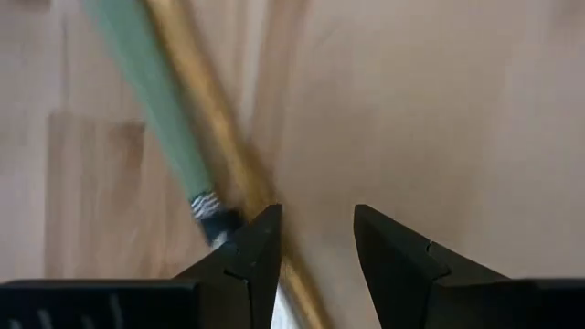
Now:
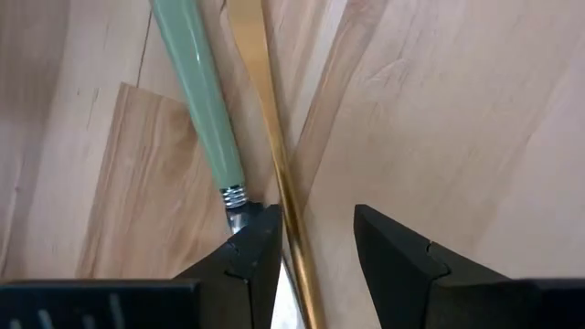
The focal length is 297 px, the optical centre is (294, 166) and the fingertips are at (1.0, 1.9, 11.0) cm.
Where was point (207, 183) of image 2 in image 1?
[163, 201]
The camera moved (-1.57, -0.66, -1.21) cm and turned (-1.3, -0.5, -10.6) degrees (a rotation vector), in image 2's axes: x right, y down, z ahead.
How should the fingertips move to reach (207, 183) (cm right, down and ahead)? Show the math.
Same point in image 1: (163, 201)
Lens distortion: small
With the camera's turn undone = (163, 201) rotated by (1.3, 0.5, 10.6) degrees = (163, 170)
Disparity in x = 163 − 207 = -44 px
Pixels from centre = 163 − 294 = -131 px
Depth = (focal length × move right − pixels from centre × move ahead) / disparity = (297 × (-1.57) − (-131) × (-1.21)) / (-44) = (-466.29 − 158.51) / (-44) = -624.8 / (-44) = 14.2 cm
Right of the camera = (x − centre x) × depth / focal length = (207 − 294) × 14.2 / 297 = -4.2 cm
Down from the camera = (y − centre y) × depth / focal length = (183 − 166) × 14.2 / 297 = 0.8 cm
From the fingertips = (right, down, depth) − fingertips = (-4.2, 0.8, 14.2) − (1.0, 1.9, 11.0) = (-5.2, -1.1, 3.2) cm
Between the fingers? no
